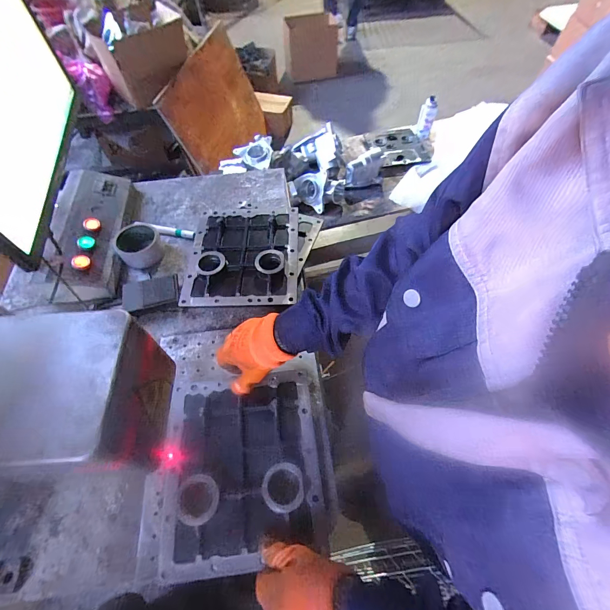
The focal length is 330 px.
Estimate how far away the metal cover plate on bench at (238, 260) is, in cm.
64.0
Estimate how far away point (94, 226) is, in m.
0.639
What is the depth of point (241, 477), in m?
0.444
